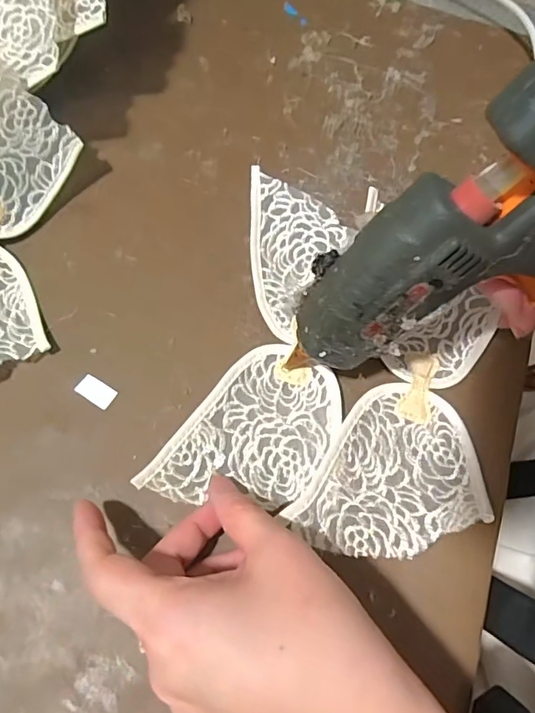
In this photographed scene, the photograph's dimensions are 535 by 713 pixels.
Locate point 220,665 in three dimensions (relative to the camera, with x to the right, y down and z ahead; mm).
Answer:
(-16, 108, 174)

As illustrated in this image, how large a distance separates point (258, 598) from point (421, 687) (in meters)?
0.06

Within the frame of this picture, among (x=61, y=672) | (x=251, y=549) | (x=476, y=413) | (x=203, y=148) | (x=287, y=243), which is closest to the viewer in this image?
(x=251, y=549)

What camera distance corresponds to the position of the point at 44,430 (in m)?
0.28

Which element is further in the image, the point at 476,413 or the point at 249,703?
the point at 476,413

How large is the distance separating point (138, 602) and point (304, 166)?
301 mm

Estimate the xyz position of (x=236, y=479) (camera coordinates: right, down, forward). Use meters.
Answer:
(-0.016, 0.064, 0.260)

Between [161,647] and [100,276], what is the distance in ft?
0.73

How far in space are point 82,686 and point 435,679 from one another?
6.47 inches

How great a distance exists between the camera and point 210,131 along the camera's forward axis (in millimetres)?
375

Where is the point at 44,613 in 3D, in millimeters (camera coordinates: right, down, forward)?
(-108, 125, 241)

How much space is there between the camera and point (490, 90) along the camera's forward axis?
405mm

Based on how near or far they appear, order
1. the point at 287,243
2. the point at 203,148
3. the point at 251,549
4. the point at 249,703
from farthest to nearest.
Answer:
the point at 203,148
the point at 287,243
the point at 251,549
the point at 249,703

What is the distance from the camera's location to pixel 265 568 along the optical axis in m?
0.19

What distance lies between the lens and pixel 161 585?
0.19m

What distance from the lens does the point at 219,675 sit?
6.85 inches

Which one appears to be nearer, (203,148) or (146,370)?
(146,370)

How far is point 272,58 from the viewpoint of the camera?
0.41 metres

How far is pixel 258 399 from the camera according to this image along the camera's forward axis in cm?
28.9

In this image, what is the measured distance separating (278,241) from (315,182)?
0.209 ft

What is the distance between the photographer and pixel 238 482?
260mm

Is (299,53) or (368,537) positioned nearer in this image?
(368,537)

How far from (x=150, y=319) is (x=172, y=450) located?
0.09 metres
